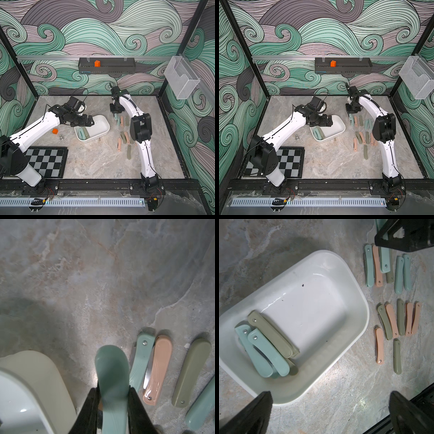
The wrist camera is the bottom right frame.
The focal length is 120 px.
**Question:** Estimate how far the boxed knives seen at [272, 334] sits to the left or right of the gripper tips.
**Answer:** Left 10 centimetres.

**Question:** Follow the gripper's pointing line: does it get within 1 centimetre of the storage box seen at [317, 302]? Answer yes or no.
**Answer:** No.

